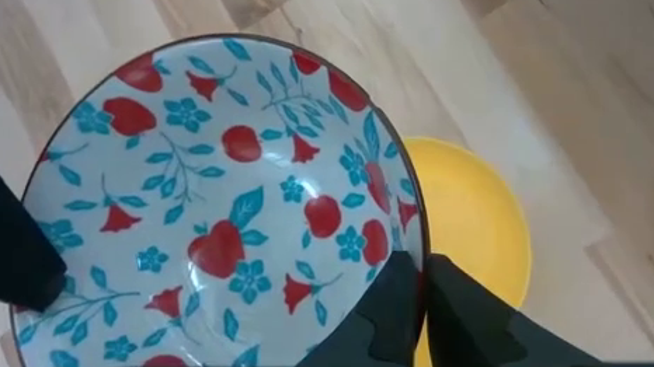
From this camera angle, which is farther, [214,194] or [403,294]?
[214,194]

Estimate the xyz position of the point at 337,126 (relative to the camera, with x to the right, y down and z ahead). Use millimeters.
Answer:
(3, -16, 127)

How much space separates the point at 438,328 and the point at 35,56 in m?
0.384

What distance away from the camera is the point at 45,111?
0.355 metres

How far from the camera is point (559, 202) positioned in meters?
0.249

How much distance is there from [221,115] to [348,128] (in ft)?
0.131

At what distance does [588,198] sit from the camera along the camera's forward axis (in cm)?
24.5

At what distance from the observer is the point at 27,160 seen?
1.167 ft

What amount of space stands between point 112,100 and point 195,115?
2.2 cm

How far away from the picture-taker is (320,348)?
64 mm

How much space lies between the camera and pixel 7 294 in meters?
0.130

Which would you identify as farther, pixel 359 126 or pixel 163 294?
pixel 163 294

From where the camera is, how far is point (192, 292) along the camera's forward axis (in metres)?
0.146

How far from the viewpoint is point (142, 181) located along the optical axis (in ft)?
0.475

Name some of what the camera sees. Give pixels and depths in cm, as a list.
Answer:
- mini bowl (221, 233): 14.7 cm

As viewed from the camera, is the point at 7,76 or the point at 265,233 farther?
the point at 7,76

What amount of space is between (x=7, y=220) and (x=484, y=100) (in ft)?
0.765

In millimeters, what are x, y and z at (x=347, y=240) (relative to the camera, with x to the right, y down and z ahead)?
(6, 17, 134)
